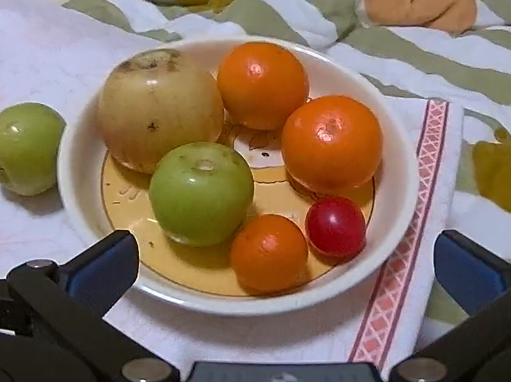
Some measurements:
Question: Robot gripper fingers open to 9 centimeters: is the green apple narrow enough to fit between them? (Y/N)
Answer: Y.

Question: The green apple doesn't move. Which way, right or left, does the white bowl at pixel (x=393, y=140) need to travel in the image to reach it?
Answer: Left.

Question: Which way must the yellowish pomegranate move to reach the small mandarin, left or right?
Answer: Right.

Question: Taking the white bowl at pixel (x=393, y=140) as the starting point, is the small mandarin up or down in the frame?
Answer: Down.

